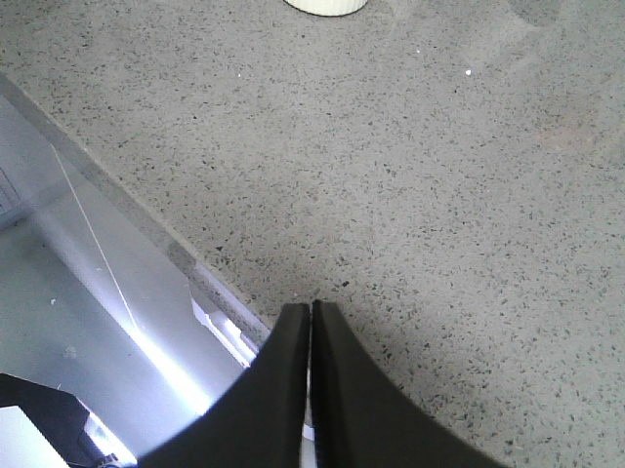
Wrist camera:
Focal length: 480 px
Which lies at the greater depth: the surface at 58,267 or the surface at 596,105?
the surface at 58,267
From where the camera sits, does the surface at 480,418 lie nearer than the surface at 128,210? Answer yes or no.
yes
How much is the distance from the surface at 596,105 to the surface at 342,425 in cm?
36.0 cm
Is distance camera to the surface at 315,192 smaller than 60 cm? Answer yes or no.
yes
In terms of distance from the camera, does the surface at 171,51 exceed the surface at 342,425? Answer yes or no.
yes
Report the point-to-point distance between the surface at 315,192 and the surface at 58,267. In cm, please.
103.0 cm
